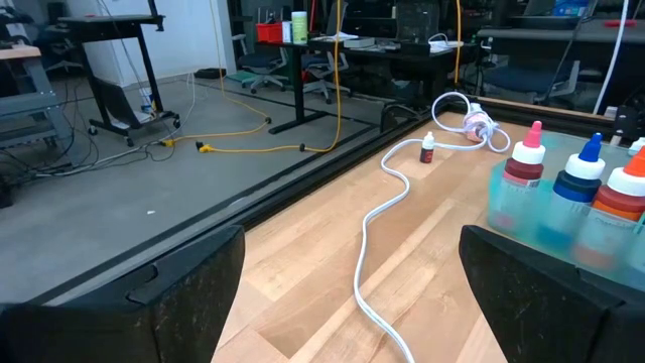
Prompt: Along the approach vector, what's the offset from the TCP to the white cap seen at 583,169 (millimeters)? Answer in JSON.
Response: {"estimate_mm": 190}

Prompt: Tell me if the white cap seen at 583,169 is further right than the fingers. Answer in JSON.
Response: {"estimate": true}

